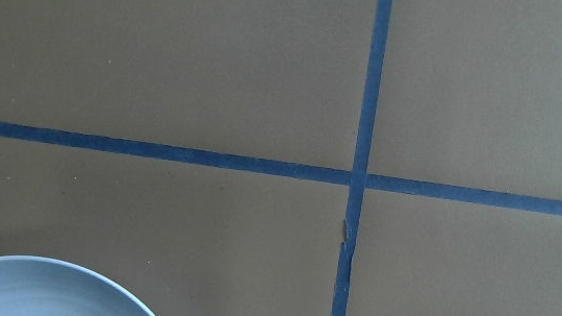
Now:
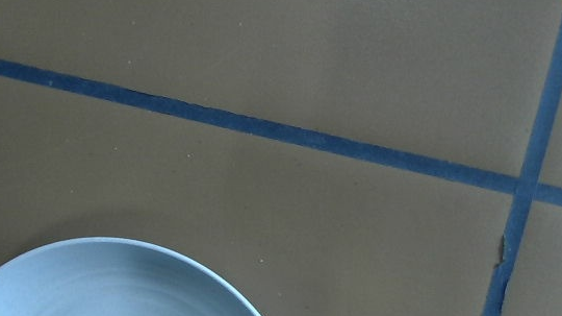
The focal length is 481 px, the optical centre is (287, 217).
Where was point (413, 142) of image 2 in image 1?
[265, 150]
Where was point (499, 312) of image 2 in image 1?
[348, 281]
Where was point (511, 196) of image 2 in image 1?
[347, 187]
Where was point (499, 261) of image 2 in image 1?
[343, 240]
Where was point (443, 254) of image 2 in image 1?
[299, 240]
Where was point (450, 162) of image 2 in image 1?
[296, 163]
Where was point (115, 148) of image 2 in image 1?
[7, 177]
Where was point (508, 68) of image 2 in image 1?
[334, 83]
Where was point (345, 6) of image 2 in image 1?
[196, 41]
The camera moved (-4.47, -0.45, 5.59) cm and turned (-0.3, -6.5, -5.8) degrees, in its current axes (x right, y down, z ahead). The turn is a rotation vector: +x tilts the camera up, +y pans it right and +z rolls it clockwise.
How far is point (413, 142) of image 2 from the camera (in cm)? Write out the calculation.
Match in image 1: (265, 150)
Lens distortion: small
Without the rotation = (265, 150) rotated by (0.3, 6.5, 5.8) degrees = (327, 148)
Shift in x = 327 - 413 = -86 px
Pixels from centre = 327 - 287 = 40 px
Depth = (focal length × move right - pixels from centre × move ahead) / shift = (481 × (-4.47) - 40 × 5.59) / (-86) = (-2150.07 - 223.6) / (-86) = -2373.67 / (-86) = 27.6 cm
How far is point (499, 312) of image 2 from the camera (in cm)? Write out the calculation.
Match in image 1: (348, 281)
Lens distortion: small
Without the rotation = (348, 281) rotated by (0.3, 6.5, 5.8) degrees = (397, 288)
Shift in x = 397 - 499 = -102 px
Pixels from centre = 397 - 287 = 110 px
Depth = (focal length × move right - pixels from centre × move ahead) / shift = (481 × (-4.47) - 110 × 5.59) / (-102) = (-2150.07 - 614.9) / (-102) = -2764.97 / (-102) = 27.1 cm
